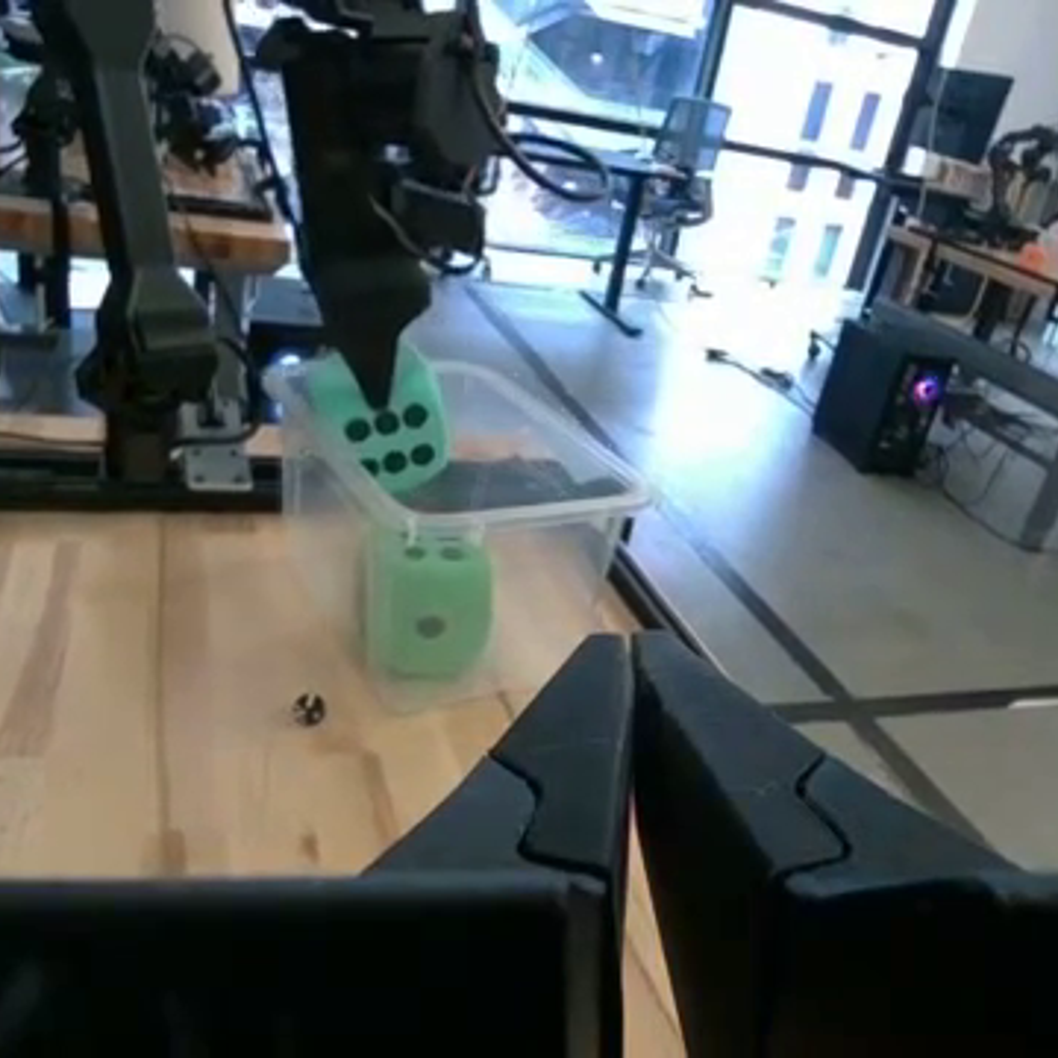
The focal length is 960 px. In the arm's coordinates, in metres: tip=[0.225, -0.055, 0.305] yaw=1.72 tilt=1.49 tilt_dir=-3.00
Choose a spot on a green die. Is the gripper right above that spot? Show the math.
Green die: pixel (427, 574)
Going straight down, the gripper lands: below the picture
Gap right in the picture ≈ -0.055 m
Gap up in the picture ≈ 0.393 m
Picture right, in the arm's axes = (cos(yaw), sin(yaw)) = (cos(1.72), sin(1.72)) = (-0.149, 0.989)
Picture up, in the arm's axes = (-sin(yaw), cos(yaw)) = (-0.989, -0.149)
Move = gap right * picture right + gap up * picture up = -0.055 * (-0.149, 0.989) + 0.393 * (-0.989, -0.149) = (-0.380, -0.113) m
New position = tip + move = (0.225, -0.055) + (-0.380, -0.113) = (-0.155, -0.168) m
Distance to move = sqrt((-0.380)^2 + (-0.113)^2) = 0.396 m
Lined up (within 0.02 m)? 0.396 >= 0.02, so no
